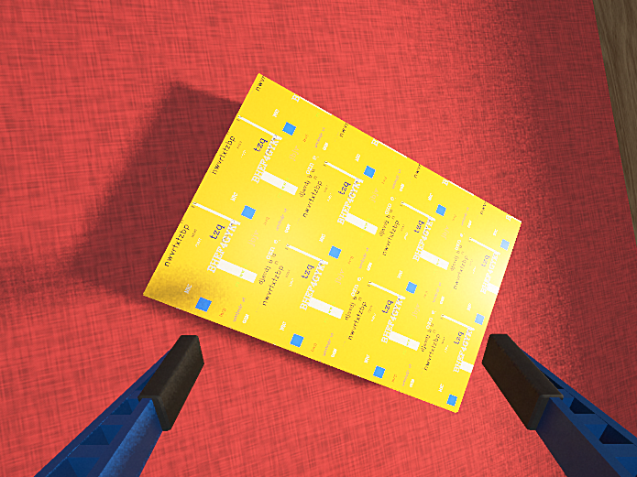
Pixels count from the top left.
The distance from the camera to point (x=205, y=282) comes out to 137 mm.
Measured from the camera, point (x=275, y=140) is 147 mm away.
The distance between the lens and the book seen at (x=338, y=250) is 152 mm.
Point (x=74, y=291) has a depth from the camera of 156 mm.
The distance between the lens and point (x=307, y=124) is 151 mm.
The vector from the book seen at (x=338, y=250) to point (x=307, y=124) has a length of 74 mm.
